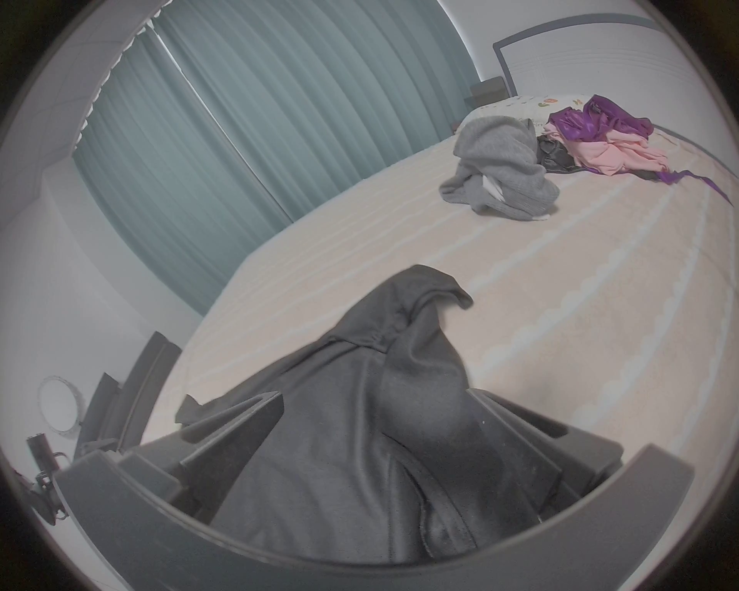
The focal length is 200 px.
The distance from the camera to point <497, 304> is 163 millimetres.
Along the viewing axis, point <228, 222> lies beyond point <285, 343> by 1024 millimetres.
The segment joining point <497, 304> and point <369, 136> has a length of 1376 millimetres.
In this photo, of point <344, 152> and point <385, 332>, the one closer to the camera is point <385, 332>.
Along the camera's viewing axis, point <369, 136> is 1069 millimetres out.
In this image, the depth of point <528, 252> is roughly 180 millimetres.
